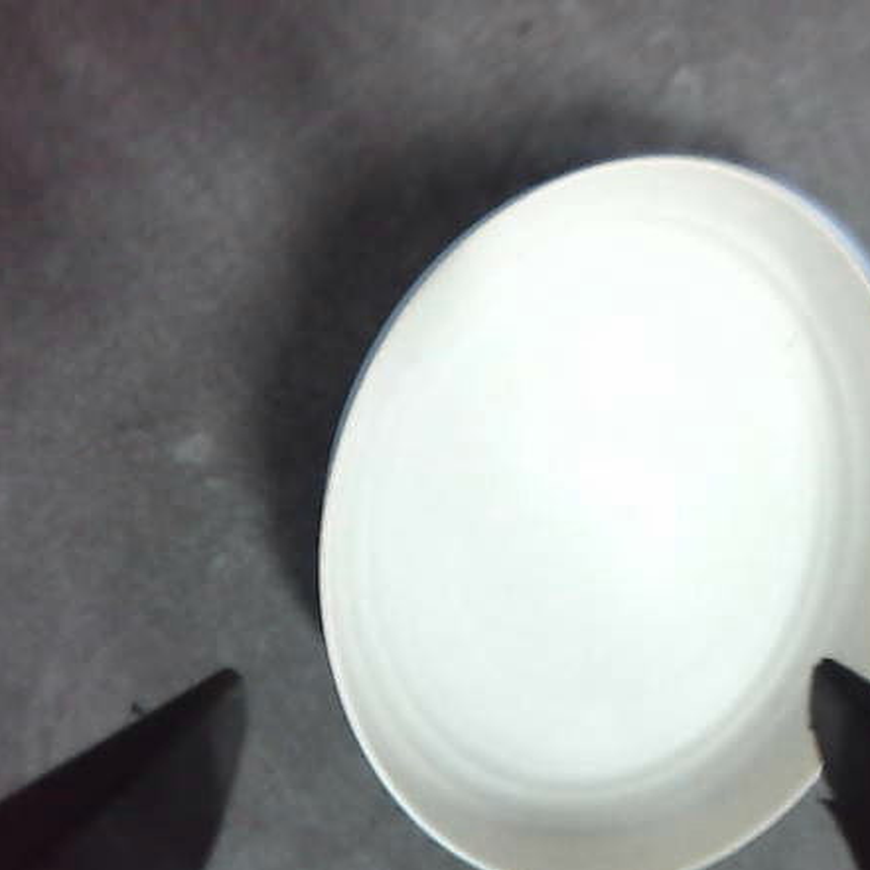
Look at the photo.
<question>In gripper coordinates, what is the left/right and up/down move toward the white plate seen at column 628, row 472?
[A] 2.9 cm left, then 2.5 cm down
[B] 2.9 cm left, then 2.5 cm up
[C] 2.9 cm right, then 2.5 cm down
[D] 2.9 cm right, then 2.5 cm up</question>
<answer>[C]</answer>
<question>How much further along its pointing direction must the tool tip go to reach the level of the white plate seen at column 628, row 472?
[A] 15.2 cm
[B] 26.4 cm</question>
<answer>[A]</answer>
